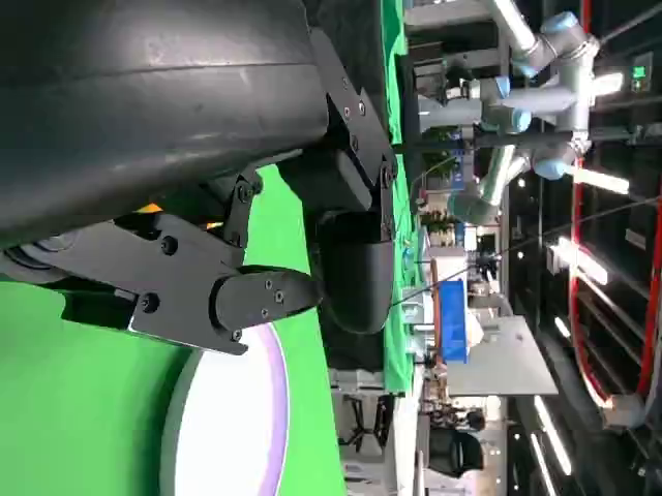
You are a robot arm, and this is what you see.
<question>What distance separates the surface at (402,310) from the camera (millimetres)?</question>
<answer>1114 mm.</answer>
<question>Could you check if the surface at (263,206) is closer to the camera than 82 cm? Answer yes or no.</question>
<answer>Yes.</answer>
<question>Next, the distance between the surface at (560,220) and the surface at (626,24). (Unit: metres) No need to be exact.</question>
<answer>2.58 m.</answer>
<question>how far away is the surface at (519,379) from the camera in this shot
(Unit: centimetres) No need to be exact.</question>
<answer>139 cm.</answer>
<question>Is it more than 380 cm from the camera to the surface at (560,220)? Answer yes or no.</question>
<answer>Yes.</answer>
